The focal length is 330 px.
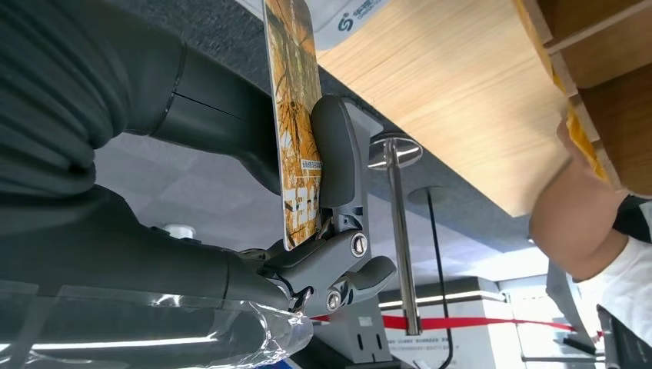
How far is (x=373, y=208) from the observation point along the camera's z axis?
2.555 meters

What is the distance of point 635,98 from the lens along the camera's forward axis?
0.466 feet

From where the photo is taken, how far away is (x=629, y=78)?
14.6 cm

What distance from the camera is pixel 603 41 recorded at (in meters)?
0.137

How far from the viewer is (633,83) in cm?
14.4
